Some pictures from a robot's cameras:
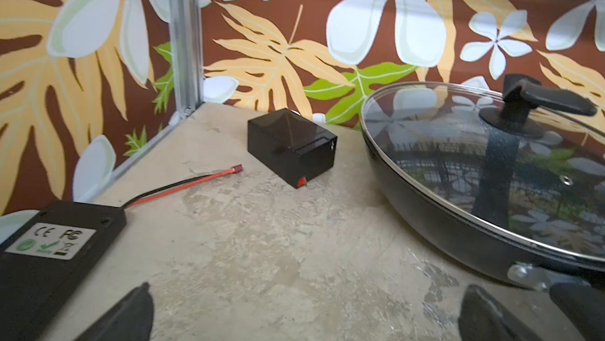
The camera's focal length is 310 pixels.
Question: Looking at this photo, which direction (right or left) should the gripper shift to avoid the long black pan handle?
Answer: left

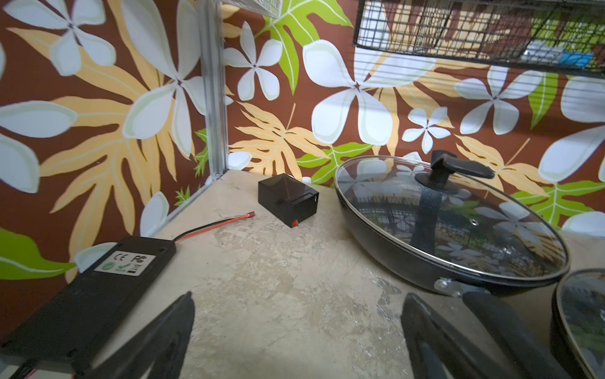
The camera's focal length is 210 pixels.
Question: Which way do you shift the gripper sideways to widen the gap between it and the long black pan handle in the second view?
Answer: left

